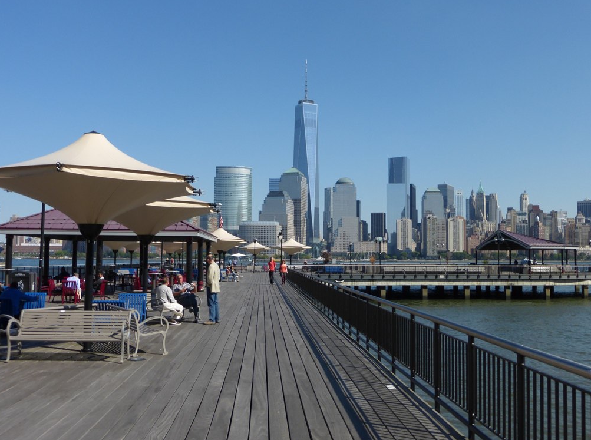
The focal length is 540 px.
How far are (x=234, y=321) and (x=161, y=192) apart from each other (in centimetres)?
462

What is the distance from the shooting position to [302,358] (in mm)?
7961

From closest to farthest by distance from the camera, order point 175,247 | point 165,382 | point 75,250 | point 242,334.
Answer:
point 165,382 → point 242,334 → point 75,250 → point 175,247

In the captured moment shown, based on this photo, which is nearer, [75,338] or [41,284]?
[75,338]

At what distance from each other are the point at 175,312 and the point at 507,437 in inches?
346

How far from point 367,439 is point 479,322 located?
26499 mm

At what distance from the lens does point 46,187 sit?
26.7 feet

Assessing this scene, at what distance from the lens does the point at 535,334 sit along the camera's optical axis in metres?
24.2

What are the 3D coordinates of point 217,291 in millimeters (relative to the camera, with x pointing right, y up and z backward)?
(-1709, -1581, -11791)

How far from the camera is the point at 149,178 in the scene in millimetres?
8171

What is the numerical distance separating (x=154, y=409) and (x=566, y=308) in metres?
38.3

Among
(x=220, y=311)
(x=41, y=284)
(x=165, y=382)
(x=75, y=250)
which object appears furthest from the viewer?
(x=75, y=250)

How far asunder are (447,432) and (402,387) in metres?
1.61

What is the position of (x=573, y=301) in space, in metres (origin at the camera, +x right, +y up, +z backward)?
(22.07, -6.50, -42.46)

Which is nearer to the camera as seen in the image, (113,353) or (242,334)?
(113,353)

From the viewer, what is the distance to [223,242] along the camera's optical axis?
1406 inches

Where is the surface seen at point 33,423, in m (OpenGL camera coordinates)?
(-2.30, -1.79, -4.72)

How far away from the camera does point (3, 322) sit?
30.5 feet

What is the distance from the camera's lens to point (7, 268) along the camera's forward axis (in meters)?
18.7

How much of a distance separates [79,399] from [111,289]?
54.5 feet

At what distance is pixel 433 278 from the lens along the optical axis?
43811mm

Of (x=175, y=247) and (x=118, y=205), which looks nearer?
(x=118, y=205)

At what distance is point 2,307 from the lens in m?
9.04
